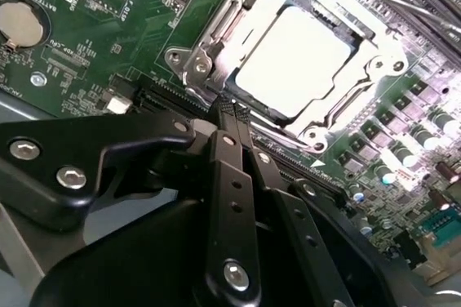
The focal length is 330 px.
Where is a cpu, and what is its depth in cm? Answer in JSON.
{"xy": [293, 60], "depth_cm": 14.8}
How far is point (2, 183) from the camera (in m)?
0.068
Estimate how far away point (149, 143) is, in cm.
9.9
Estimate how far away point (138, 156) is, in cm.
10.2
